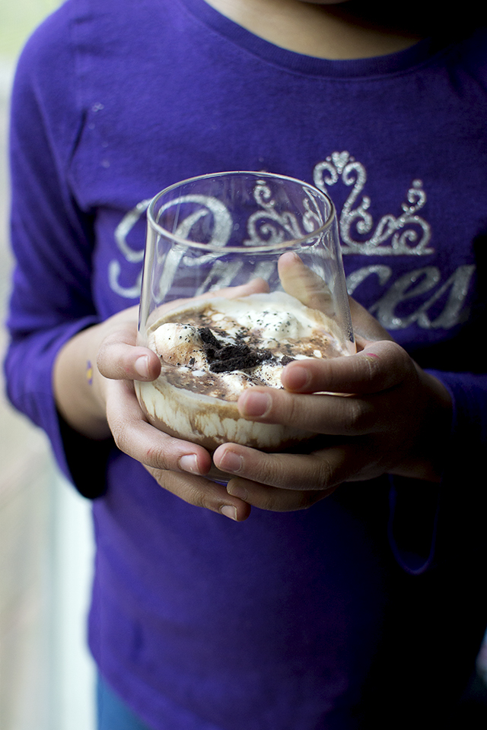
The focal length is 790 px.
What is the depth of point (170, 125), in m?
0.401
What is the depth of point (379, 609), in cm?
41.6
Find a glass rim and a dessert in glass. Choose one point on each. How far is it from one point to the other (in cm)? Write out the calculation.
Glass rim: at (240, 247), depth: about 31.6 cm
Dessert in glass: at (238, 299), depth: about 34.8 cm
Offset across the image: about 1.9 cm
Depth offset = 34.8 - 31.6 = 3.2 cm
Distance = sqrt(offset across the image^2 + depth offset^2) = sqrt(1.9^2 + 3.2^2) = 3.7 cm
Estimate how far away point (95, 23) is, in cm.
41.1
